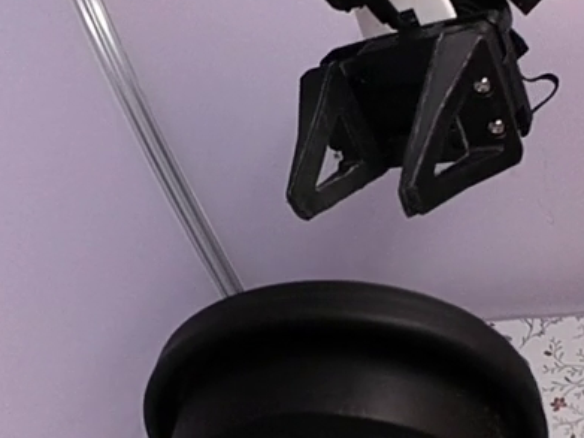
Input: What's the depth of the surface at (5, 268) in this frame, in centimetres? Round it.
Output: 61
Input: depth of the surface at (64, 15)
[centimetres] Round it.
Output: 72
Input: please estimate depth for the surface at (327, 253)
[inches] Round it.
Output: 31
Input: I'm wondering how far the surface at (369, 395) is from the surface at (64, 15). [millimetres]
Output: 823
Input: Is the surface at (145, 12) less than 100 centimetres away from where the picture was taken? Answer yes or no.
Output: yes
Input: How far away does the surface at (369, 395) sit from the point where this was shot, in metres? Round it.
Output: 0.07
